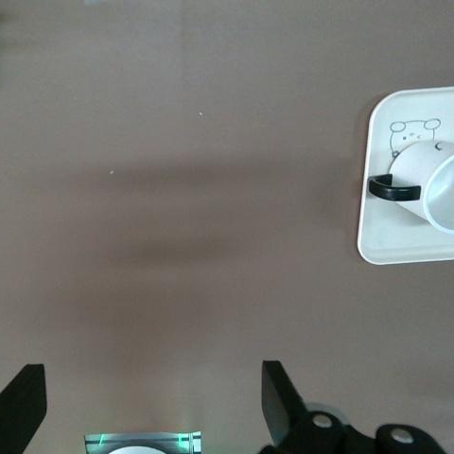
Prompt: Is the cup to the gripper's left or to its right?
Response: right

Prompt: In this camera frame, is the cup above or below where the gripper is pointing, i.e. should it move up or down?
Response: up

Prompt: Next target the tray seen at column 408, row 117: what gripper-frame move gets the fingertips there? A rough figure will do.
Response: 280 mm right, 172 mm up, 281 mm forward

